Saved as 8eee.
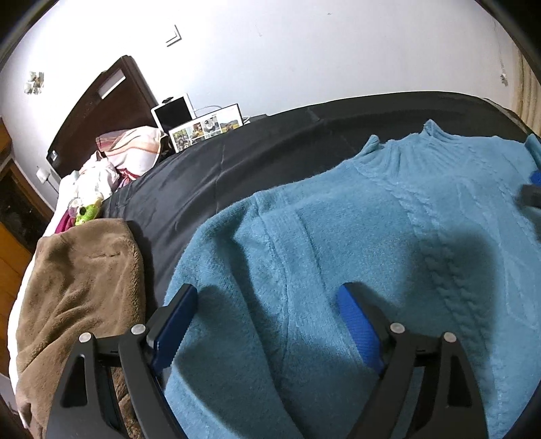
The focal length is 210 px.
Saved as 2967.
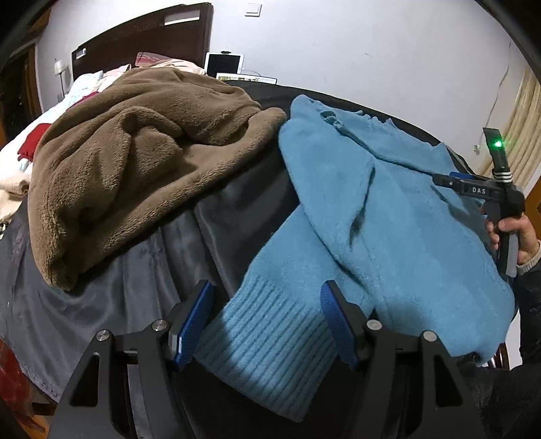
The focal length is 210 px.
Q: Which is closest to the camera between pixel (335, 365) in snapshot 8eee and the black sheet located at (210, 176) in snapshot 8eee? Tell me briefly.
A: Pixel (335, 365) in snapshot 8eee is closest.
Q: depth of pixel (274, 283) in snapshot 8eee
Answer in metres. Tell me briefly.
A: That's 0.130 metres.
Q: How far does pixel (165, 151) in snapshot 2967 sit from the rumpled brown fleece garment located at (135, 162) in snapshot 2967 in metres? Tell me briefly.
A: Close to 0.027 metres.
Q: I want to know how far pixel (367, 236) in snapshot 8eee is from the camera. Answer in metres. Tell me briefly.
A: Approximately 0.124 metres.
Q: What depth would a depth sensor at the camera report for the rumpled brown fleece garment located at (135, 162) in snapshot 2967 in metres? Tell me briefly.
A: It's 0.138 metres away.
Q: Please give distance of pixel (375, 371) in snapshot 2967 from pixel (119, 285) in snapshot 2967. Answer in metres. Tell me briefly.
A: Just about 0.156 metres.
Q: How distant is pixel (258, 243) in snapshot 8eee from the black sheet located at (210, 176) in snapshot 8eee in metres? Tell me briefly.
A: 0.151 metres
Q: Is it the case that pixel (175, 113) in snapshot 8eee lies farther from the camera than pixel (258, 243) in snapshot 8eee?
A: Yep.
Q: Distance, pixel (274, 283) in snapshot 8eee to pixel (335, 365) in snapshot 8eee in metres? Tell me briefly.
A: Approximately 0.064 metres.
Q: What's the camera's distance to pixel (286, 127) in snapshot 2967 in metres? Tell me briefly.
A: The depth is 0.241 metres.
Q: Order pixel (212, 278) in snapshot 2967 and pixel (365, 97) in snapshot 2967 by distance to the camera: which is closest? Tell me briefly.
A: Pixel (212, 278) in snapshot 2967 is closest.
